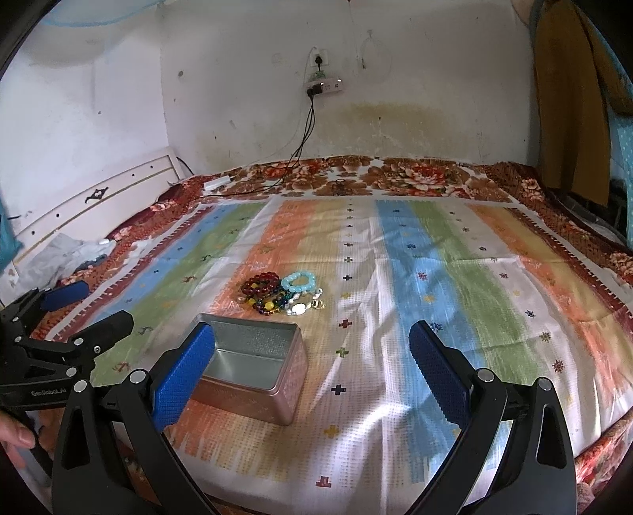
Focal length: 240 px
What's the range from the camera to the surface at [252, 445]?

0.189m

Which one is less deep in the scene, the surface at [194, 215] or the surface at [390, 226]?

The surface at [390, 226]

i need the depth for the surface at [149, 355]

0.291m

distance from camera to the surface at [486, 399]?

0.052m

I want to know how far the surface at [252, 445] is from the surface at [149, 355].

0.222m

